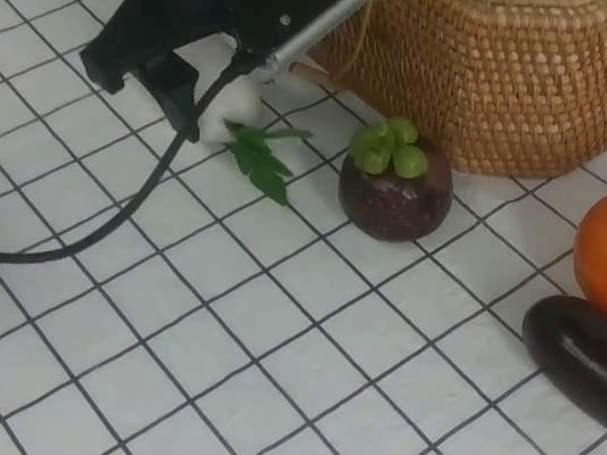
Seen from the camera, pixel (240, 427) lies at a depth of 51.7 cm.
In camera coordinates, pixel (65, 163) has a depth of 65.7 cm.
The straight-line distance between pixel (527, 309) and pixel (65, 163) is 30.0 cm.
The vector from pixel (398, 266) to pixel (235, 322) has a length of 9.8 cm.
In camera coordinates, pixel (410, 282) has a depth of 57.6 cm.
Seen from the camera, pixel (525, 275) lies at a depth of 57.5 cm.
